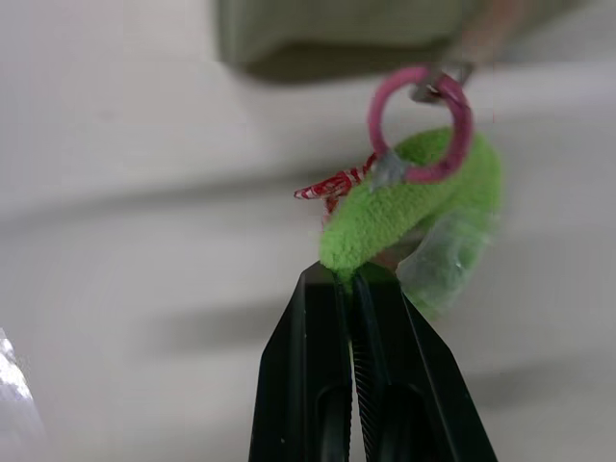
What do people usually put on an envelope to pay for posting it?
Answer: A postage stamp
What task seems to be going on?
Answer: Gripping a fuzzy green item
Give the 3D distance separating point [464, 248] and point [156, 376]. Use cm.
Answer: It's about 9.7cm.
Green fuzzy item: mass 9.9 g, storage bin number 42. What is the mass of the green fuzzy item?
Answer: The green fuzzy item has a mass of 9.9 g.
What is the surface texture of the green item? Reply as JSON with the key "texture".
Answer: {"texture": "fuzzy"}
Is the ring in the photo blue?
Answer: No, the ring is pink.
